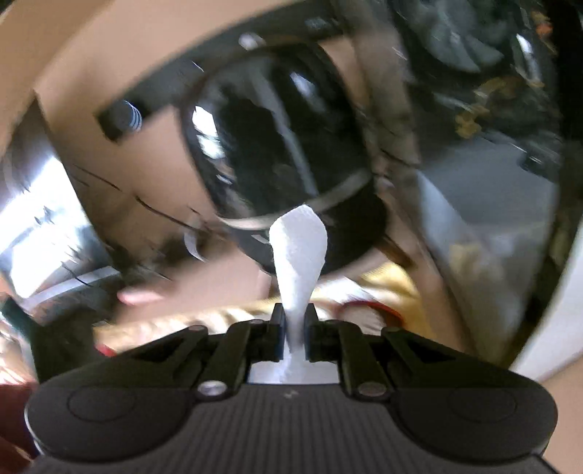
- If I'm looking through this camera, how far away is the white tissue at (300, 255) (cm)? Say it as you would aloud.
- fourteen centimetres
- Distance between the white tissue at (300, 255) and point (69, 233) please
[cm] Say it as you would aloud.
- fifty-four centimetres
- Camera distance of point (325, 124) (cm)? Say it as you would aloud.
- twenty-three centimetres
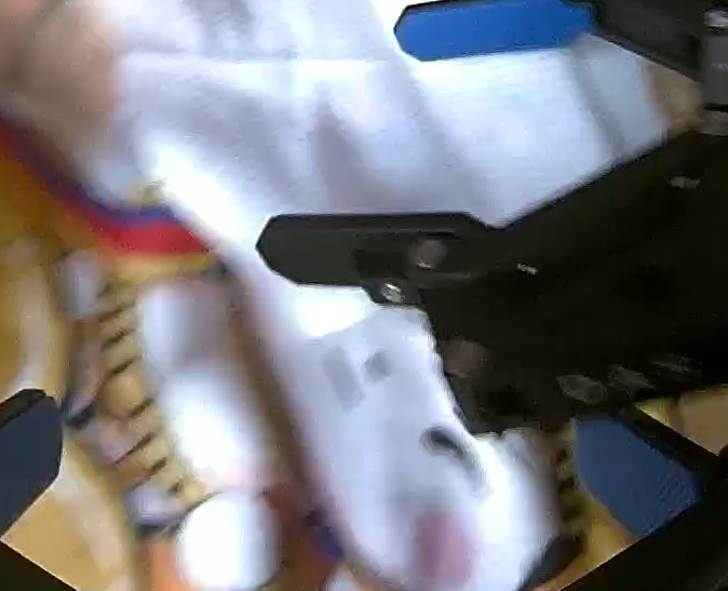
- If I'm looking through this camera, how far away is point (19, 488) (cm)? Say it as you would aloud.
- eleven centimetres
- Distance between point (578, 25) and point (104, 124) please
[cm] Say it as you would aloud.
- thirteen centimetres
- Camera distance of point (522, 8) (cm)? Say it as you would aloud.
- twenty-one centimetres
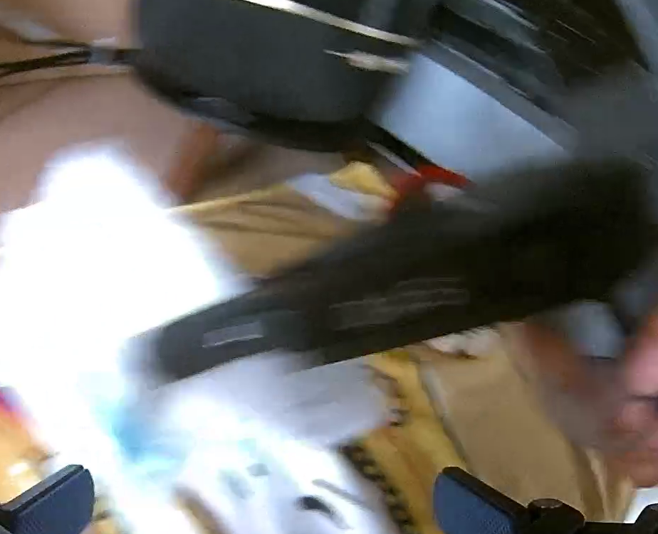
- If I'm looking through this camera, how far away is the white plush toy at (318, 532) (cm)? Say it as you would aloud.
- nineteen centimetres
- Distance between point (18, 156) and point (536, 124) please
[cm] Say it as you would aloud.
- thirty-nine centimetres
- Camera distance of point (611, 515) (cm)? Say it as you would aloud.
- twenty-seven centimetres
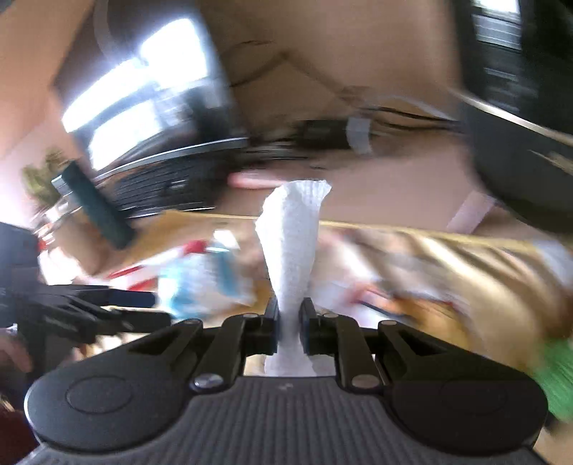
- If I'm looking through this camera, how far away is point (484, 213) (cm)? Say it as you would aloud.
- twenty-one centimetres
- Distance between the white knitted cloth at (292, 243) and point (303, 28) please
[cm] Say it as you would aloud.
- thirty-seven centimetres
- Camera distance of the white knitted cloth at (292, 243) (cm)? Say it as you would aloud.
- thirteen centimetres
